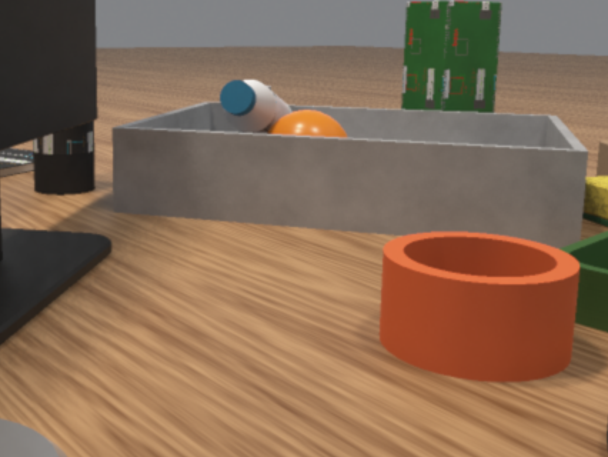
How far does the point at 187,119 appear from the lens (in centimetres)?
85.7

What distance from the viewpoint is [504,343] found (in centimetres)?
39.6

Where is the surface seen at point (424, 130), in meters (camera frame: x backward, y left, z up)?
(-0.891, -0.128, 0.106)

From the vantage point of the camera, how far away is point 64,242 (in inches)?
22.56

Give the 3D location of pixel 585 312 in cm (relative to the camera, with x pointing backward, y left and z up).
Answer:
(-47.8, -15.6, -4.6)

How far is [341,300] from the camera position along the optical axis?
1.658 feet

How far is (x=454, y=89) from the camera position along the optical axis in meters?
0.900

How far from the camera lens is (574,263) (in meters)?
0.427

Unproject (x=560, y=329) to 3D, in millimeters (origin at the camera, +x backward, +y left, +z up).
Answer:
(-408, -121, -47)

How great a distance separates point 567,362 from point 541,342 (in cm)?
2.9

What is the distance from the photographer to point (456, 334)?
0.399 metres

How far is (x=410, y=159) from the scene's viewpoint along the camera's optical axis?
649mm

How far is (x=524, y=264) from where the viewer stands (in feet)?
1.513
